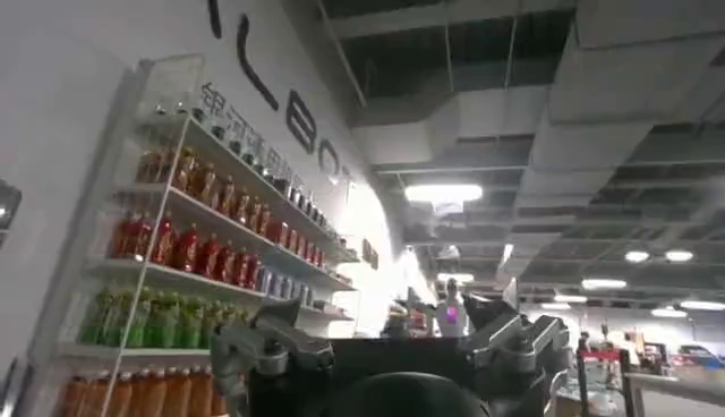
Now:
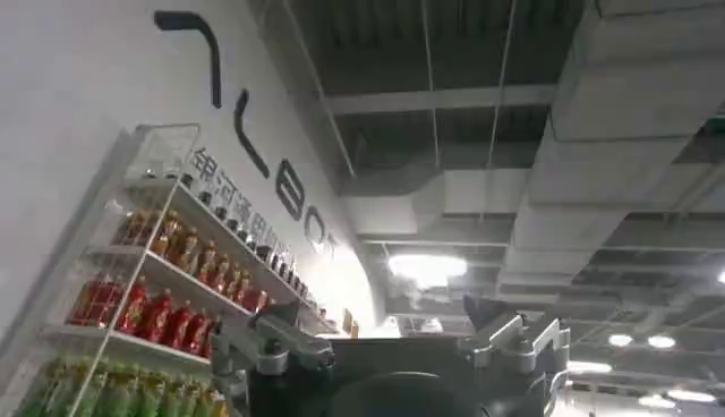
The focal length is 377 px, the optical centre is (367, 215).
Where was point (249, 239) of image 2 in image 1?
[266, 173]
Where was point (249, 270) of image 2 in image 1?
[269, 203]
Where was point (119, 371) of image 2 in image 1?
[160, 298]
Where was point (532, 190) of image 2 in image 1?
[552, 108]
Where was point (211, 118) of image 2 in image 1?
[213, 49]
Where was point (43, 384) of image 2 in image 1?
[96, 311]
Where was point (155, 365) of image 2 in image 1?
[192, 293]
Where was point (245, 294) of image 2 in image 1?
[267, 226]
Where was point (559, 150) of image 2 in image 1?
[582, 59]
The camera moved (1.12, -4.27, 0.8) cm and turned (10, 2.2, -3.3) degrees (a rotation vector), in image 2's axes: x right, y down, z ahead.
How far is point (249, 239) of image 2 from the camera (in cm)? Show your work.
Same point in image 1: (266, 173)
Lens distortion: small
Without the rotation = (266, 173) rotated by (-10, -2.2, 3.3) degrees = (252, 233)
Disparity in y = 233 - 239 = -6 px, too small to triangulate
Depth: about 226.1 cm
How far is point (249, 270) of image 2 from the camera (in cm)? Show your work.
Same point in image 1: (269, 203)
Lens distortion: small
Without the rotation = (269, 203) rotated by (-10, -2.2, 3.3) degrees = (251, 263)
Disparity in y = 263 - 270 = -7 px, too small to triangulate
Depth: about 244.8 cm
